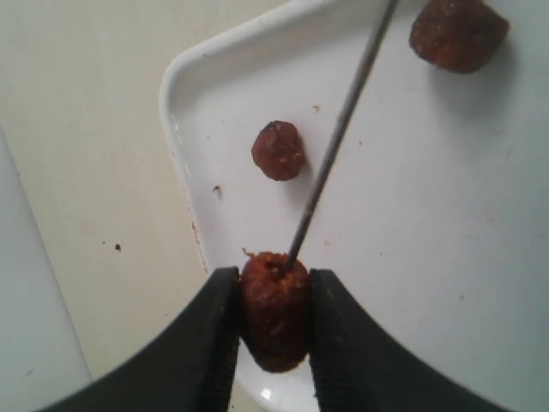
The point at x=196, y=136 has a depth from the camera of 9 inches.
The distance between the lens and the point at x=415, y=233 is 7 inches.
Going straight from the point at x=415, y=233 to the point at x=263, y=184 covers 3 inches.
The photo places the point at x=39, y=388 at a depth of 14 inches.
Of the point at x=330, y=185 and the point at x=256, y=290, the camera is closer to the point at x=256, y=290.
